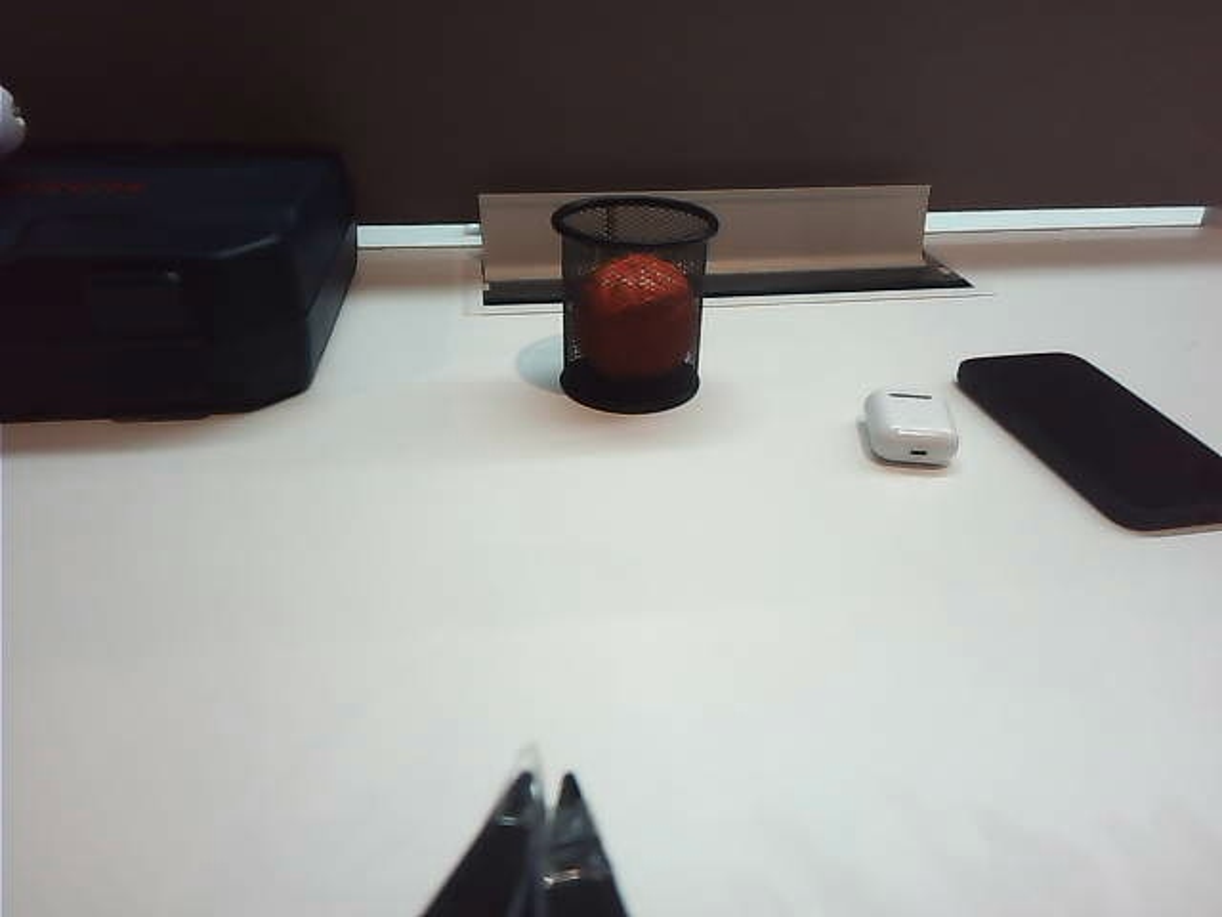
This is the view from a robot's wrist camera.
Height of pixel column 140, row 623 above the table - 0 millimeters
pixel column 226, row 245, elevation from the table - 89 millimeters
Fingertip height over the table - 149 millimeters
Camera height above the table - 231 millimeters
